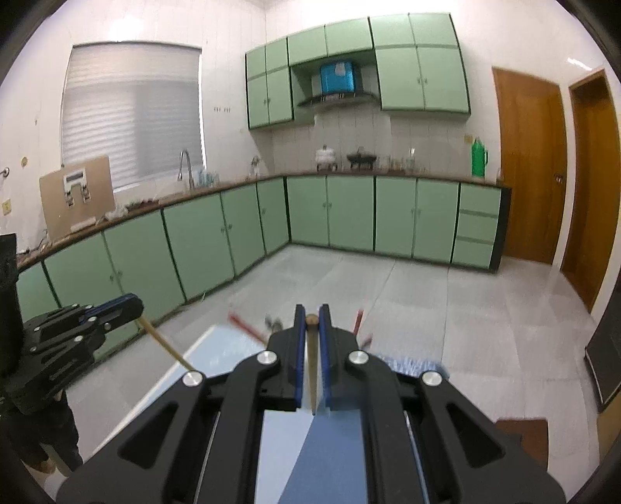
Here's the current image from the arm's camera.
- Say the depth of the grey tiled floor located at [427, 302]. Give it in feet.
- 4.8 feet
